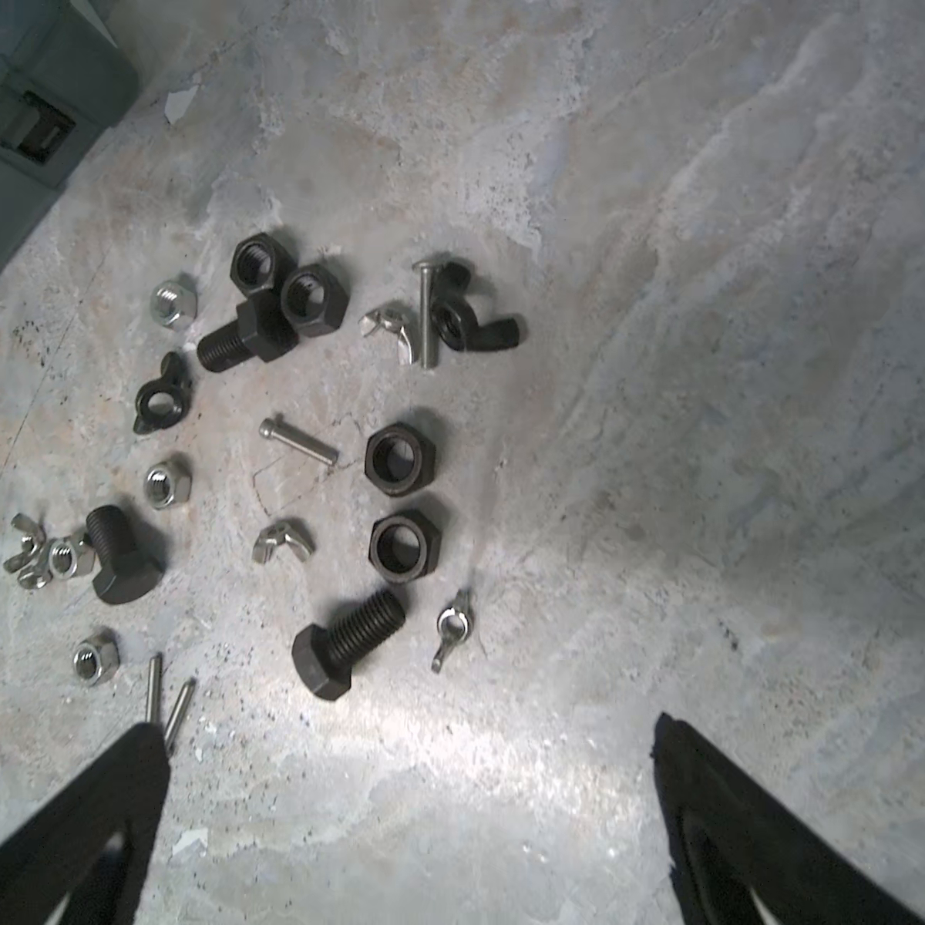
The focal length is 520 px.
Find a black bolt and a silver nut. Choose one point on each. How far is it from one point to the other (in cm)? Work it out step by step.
Black bolt: at (330, 650), depth ~ 19.1 cm
Silver nut: at (165, 486), depth ~ 23.9 cm
Gap in the image plane ~ 9.8 cm
Depth gap = 23.9 - 19.1 = 4.8 cm
Straight-line distance = sqrt(gap in the image plane**2 + depth gap**2) = sqrt(9.8**2 + 4.8**2) = 10.9 cm
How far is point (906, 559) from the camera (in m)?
0.148
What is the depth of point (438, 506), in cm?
19.6
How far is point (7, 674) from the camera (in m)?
0.276
